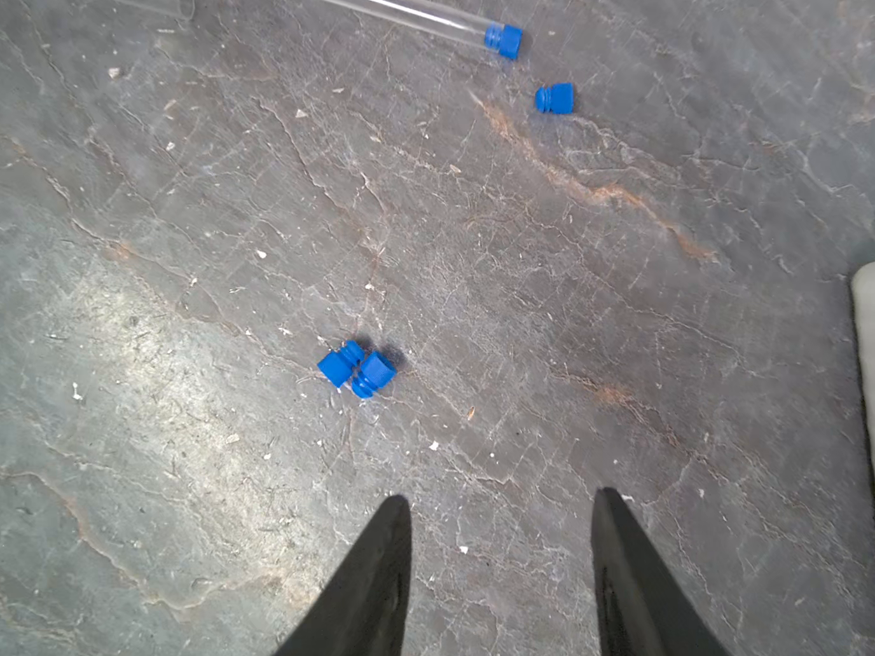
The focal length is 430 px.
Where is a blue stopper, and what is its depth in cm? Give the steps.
Location: (375, 373)
Edges: (356, 394), (386, 360)
Apparent size = sqrt((386 - 356)^2 + (394 - 360)^2) = 45 px
Actual size: about 2.3 cm
Depth = focal length * actual size / apparent size = 430 * 2.3 / 45 = 22.0 cm
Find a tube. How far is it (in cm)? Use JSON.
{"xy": [392, 5], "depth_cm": 25.5}
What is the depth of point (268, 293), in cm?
22.6
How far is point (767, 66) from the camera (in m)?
0.29
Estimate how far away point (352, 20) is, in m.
0.25
